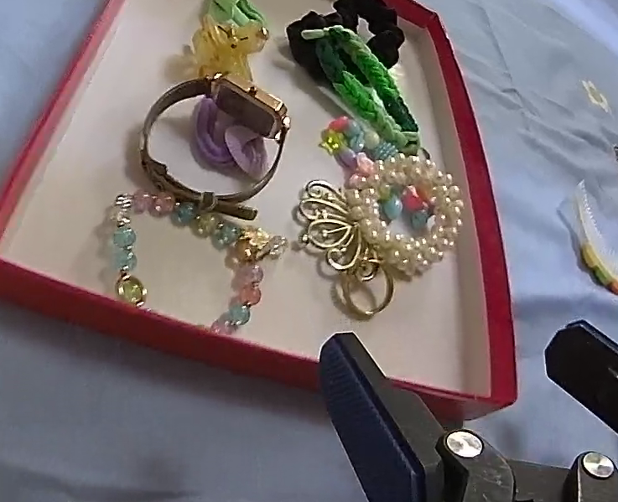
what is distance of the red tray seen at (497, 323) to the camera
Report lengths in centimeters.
22.9 cm.
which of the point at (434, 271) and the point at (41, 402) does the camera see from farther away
The point at (434, 271).
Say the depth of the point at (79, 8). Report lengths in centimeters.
23.6 cm.
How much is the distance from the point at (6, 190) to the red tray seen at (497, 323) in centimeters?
21.0 cm.
